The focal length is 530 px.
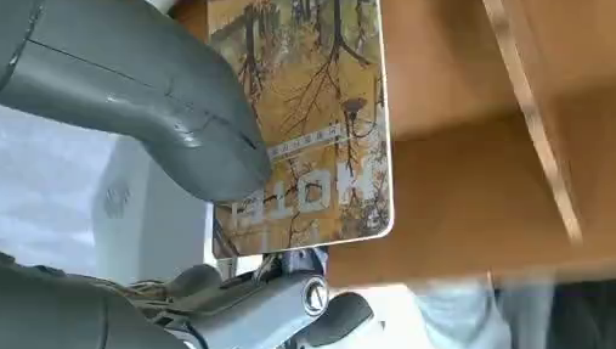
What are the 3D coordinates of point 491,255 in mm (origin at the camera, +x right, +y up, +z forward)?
(57, -25, 169)

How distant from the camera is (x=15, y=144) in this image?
1.994 metres

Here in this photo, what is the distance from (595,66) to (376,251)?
0.091 meters

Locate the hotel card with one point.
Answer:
[311,71]

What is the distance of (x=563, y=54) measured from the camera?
0.172 m

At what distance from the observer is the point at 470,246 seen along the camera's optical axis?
17.3 cm

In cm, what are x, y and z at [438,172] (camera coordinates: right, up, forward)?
(4.5, 0.1, 18.8)

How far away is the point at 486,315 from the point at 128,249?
2.423 ft

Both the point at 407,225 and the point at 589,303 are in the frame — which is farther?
the point at 589,303

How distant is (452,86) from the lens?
7.37 inches

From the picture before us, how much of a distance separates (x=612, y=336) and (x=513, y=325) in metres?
0.100

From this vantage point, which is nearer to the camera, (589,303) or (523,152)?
(523,152)

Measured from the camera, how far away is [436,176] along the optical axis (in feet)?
0.614

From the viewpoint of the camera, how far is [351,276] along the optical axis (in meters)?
0.188

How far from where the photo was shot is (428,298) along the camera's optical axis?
1.940ft

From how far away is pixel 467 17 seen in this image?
0.169m

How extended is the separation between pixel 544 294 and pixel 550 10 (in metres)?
0.559
